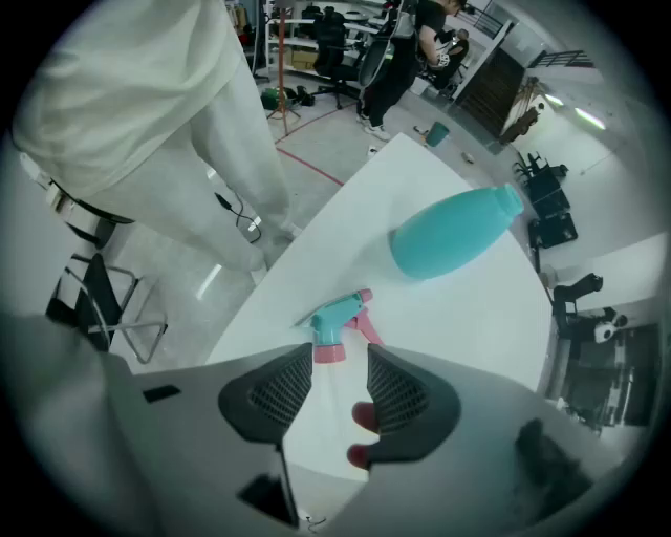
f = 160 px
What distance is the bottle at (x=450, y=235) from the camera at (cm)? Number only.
15.1
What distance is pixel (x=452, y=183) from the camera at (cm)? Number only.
29.9
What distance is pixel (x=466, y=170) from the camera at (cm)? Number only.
178.2
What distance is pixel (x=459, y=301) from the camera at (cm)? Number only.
23.7
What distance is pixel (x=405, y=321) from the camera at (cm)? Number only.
21.2
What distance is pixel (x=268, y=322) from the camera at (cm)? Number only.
17.9
